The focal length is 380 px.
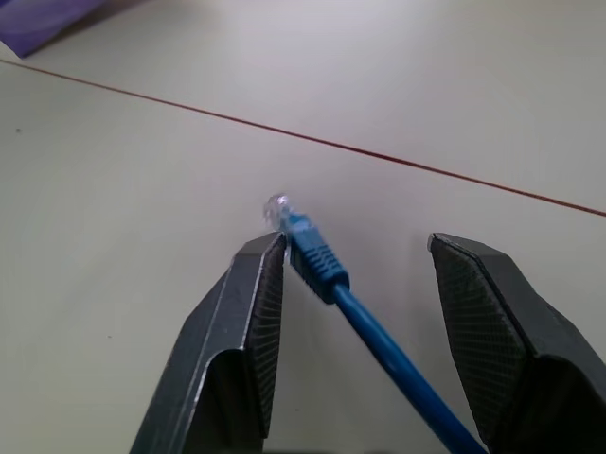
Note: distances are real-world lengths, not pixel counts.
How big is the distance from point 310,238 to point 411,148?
0.209 feet

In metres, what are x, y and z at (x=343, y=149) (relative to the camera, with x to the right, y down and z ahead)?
(0.017, -0.030, 0.144)

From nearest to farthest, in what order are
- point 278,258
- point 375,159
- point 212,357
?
point 212,357
point 278,258
point 375,159

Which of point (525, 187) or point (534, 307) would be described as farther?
point (525, 187)

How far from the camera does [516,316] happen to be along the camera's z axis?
6.3cm

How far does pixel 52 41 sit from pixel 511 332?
0.273 metres

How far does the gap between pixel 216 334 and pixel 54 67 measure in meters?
0.216

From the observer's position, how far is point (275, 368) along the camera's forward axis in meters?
0.080

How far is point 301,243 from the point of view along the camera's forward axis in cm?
10.0

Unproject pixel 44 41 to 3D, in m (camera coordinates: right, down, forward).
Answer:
(-0.152, -0.112, 0.221)

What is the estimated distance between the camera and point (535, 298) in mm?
66

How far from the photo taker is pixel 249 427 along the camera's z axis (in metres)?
0.066

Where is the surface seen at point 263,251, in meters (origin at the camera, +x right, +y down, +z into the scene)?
(-0.008, 0.005, 0.084)

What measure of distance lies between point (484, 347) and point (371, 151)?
8.8cm

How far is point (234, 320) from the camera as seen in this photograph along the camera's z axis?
64 millimetres

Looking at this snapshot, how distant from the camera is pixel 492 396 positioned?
0.218 ft

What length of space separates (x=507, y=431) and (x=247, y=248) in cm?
6.1

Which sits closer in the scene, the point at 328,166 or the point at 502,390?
the point at 502,390

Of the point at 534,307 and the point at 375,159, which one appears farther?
the point at 375,159

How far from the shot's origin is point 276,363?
0.084m

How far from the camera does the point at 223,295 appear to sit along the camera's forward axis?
2.71 inches

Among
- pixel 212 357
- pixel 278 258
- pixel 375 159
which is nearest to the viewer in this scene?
pixel 212 357

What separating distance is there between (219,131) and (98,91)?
3.25 inches
